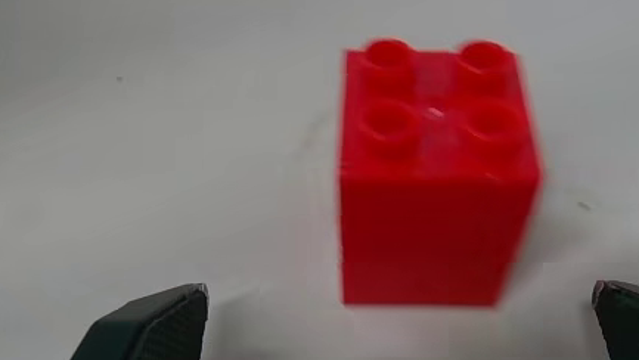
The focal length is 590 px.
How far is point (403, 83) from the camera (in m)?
0.091
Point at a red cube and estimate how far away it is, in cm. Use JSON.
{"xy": [437, 165], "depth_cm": 8.2}
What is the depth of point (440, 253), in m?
0.094
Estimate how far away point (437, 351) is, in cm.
9.8
